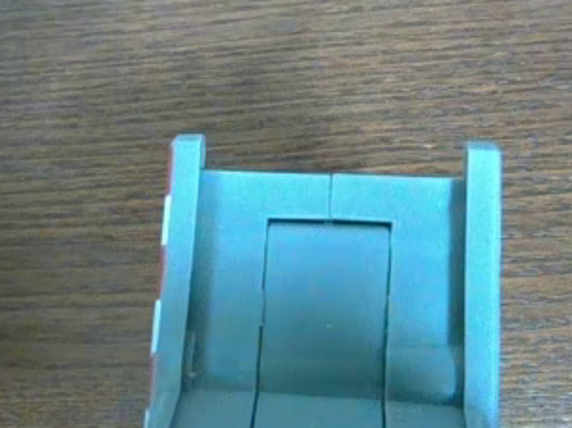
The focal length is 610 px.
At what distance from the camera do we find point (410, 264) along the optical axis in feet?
0.29

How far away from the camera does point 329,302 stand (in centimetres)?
8.7

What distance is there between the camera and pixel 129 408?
14.6 centimetres

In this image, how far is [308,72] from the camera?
16.1 centimetres

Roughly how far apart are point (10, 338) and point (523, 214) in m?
0.13

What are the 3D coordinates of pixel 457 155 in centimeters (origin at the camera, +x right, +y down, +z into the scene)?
(4.3, -1.4, 15.3)

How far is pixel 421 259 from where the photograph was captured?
87mm

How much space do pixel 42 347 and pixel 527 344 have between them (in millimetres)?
118

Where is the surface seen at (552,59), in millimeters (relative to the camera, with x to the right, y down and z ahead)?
(68, -39, 156)

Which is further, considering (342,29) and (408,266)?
(342,29)

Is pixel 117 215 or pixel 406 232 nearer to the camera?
pixel 406 232

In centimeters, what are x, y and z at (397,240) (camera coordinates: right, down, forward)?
(1.6, 0.4, 8.8)

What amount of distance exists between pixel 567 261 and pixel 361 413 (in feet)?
0.28

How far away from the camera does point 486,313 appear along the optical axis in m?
0.08

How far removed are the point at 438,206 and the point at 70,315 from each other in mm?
103

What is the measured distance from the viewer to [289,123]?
15.9 centimetres

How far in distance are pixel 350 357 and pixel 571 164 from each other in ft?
0.31

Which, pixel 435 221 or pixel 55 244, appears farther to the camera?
pixel 55 244

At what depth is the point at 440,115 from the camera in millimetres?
156

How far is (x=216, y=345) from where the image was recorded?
8.7 cm

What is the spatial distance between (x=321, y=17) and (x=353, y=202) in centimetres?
9.1
